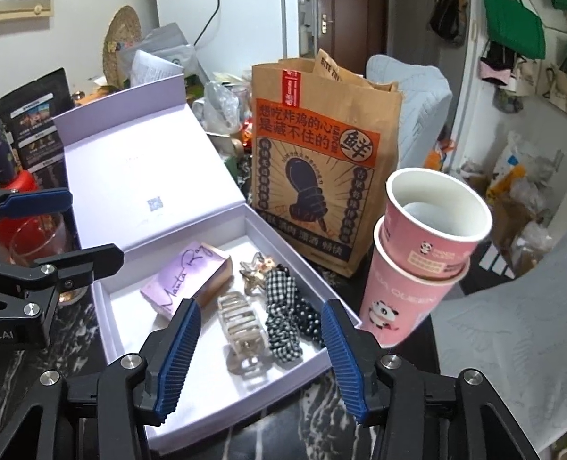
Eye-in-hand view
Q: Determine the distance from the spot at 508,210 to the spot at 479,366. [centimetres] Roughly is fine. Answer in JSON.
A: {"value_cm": 129}
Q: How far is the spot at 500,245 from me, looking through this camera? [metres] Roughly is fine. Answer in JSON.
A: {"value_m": 1.33}
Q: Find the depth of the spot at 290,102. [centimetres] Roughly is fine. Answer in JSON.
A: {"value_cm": 27}
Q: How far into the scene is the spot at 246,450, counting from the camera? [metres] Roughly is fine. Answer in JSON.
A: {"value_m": 0.21}
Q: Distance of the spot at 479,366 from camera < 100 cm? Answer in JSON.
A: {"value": true}
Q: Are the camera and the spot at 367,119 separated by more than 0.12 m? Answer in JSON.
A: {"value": true}
